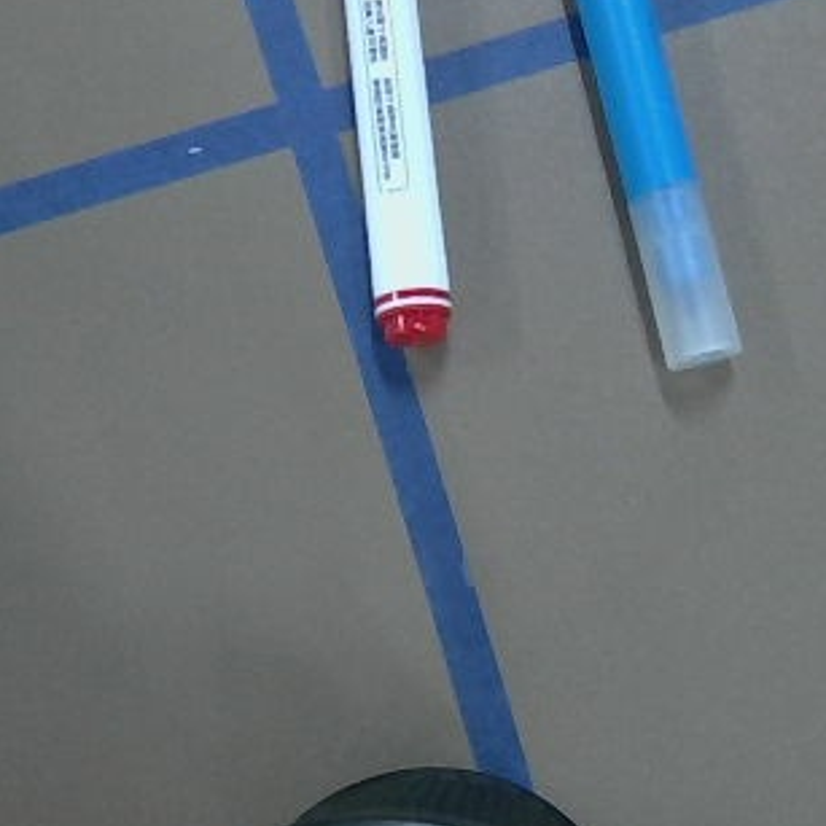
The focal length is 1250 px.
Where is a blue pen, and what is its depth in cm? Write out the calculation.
Pixel: (639, 98)
Edge pixels: (609, 125), (676, 108)
Size in the image = √((676 - 609)² + (125 - 108)²) = 69 px
True size ≈ 1.4 cm
Distance = focal length · true size / size in the image = 1250 · 1.4 / 69 = 25.4 cm
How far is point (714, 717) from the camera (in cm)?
25.4
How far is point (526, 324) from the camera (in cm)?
26.2
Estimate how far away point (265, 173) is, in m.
0.265
